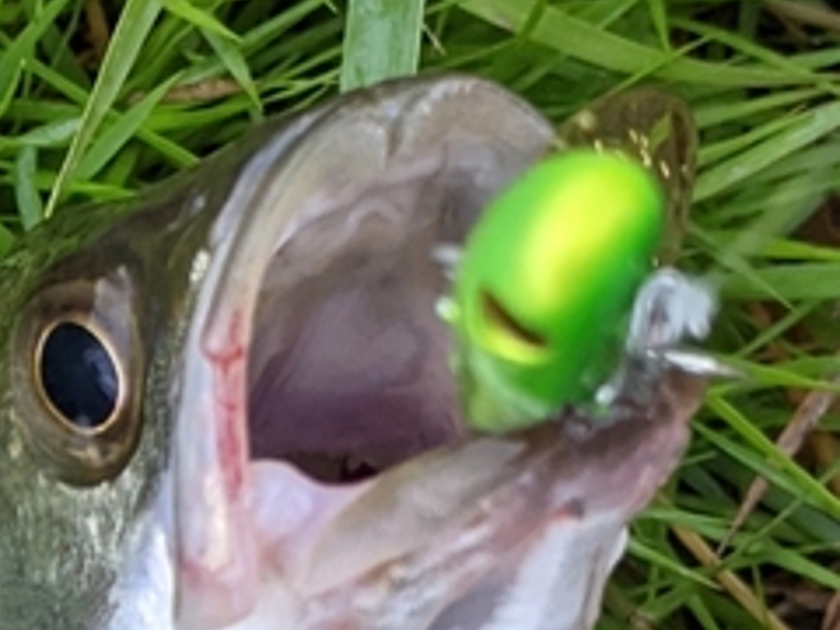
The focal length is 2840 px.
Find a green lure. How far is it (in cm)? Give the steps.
Position in the image: (572, 264)
Endpoints: (481, 428), (666, 92)
Apparent size = sqrt((666 - 481)**2 + (428 - 92)**2) = 384 px
True size ~ 4.0 cm
Distance from the camera = focal length * true size / apparent size = 2840 * 4.0 / 384 = 29.6 cm
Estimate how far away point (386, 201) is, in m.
0.318
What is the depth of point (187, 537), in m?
0.317
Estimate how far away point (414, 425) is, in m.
0.338
